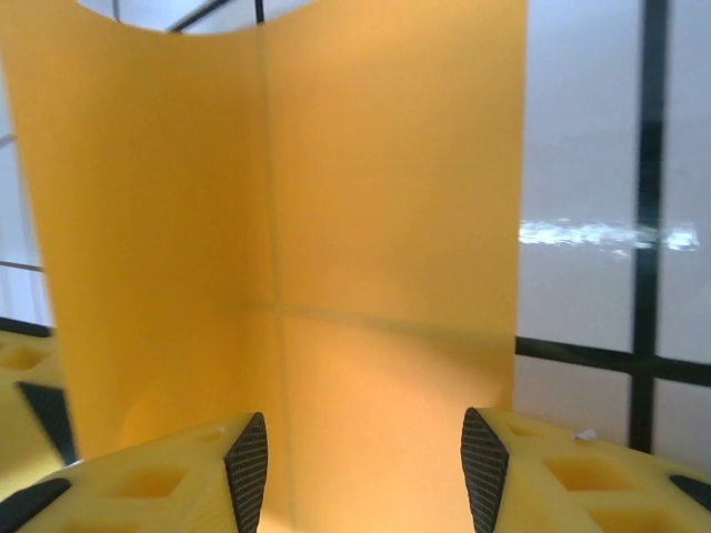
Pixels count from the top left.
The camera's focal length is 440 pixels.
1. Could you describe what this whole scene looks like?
A yellow-orange sheet with a curled side rests on glossy white tiles with dark grout lines. Yellow gripper fingers with dark ridged pads reach in from the bottom, and another yellow and black part shows at the left edge. Light reflects off the tiles on the right.
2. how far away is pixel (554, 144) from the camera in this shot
approximately 0.082 m
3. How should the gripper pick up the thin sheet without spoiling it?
Pinch it lightly by an edge and lift slowly so it doesn't crumple or tear.
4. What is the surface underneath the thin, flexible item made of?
It is lying on pale, shiny tiles with dark lines between them.
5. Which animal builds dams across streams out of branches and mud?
The beaver
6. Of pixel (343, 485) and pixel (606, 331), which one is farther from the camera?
pixel (343, 485)
